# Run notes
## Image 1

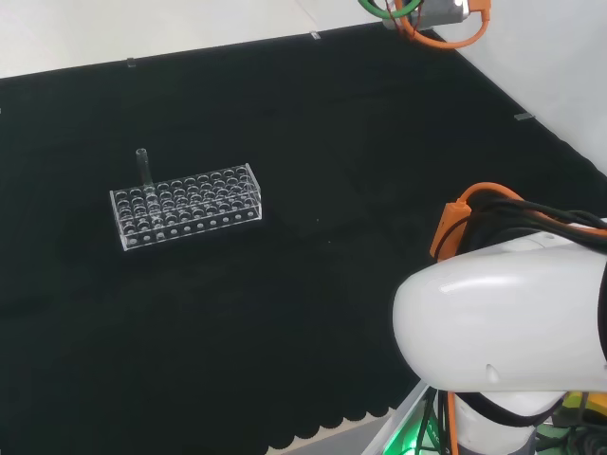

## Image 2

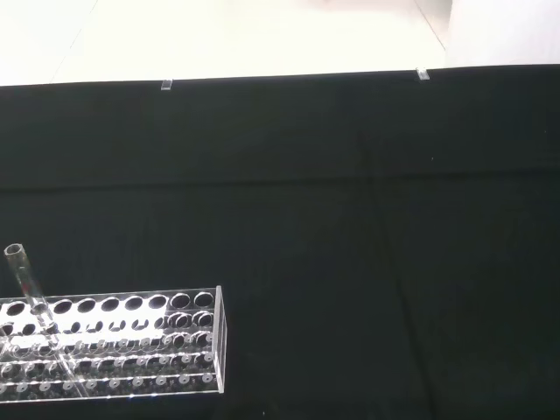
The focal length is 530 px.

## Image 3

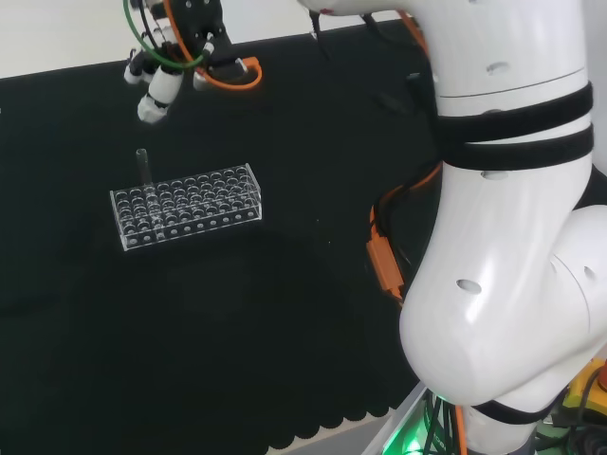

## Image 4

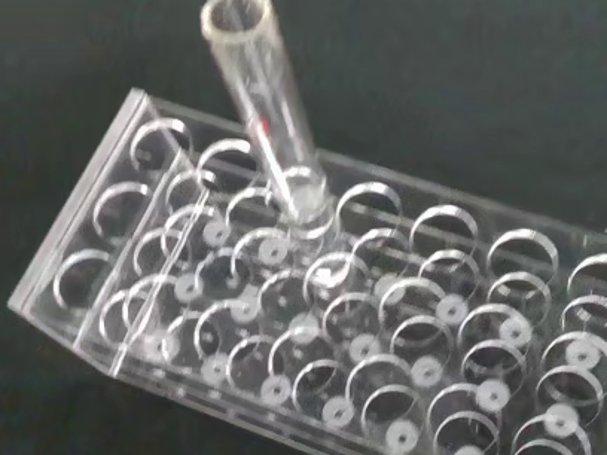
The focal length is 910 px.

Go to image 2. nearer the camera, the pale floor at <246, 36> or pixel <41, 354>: Pixel <41, 354>.
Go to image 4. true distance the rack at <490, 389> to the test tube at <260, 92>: 14.1 cm.
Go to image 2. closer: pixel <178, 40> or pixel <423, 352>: Pixel <423, 352>.
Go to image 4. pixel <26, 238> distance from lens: 36.9 cm.
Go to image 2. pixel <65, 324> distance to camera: 56.6 cm.
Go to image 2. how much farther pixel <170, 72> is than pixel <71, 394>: 164.7 cm.
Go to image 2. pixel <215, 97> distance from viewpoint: 101.4 cm.
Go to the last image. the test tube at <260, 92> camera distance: 22.7 cm.
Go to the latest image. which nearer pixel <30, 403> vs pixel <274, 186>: Pixel <274, 186>.
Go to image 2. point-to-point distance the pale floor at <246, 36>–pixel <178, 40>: 30.7 cm.
